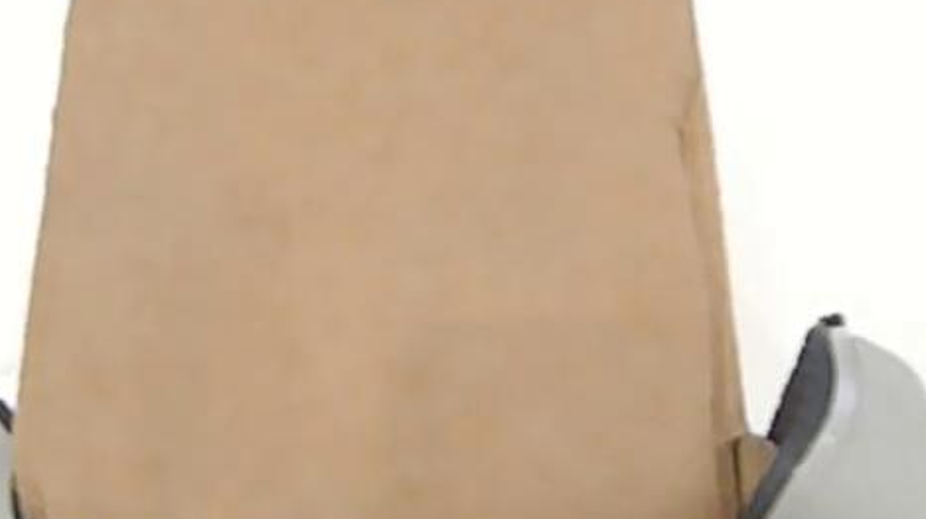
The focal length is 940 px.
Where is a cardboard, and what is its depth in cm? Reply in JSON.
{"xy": [385, 304], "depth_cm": 10.1}
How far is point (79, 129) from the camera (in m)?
0.112
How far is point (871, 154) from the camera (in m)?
0.189
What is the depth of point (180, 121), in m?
0.110
